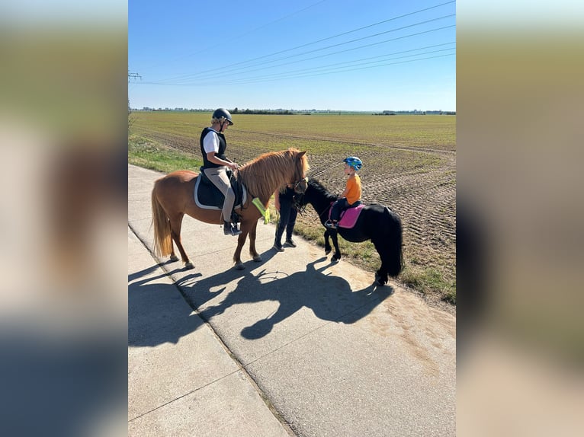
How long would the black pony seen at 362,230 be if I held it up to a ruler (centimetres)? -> about 131 cm
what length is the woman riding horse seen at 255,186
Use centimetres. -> about 202 cm
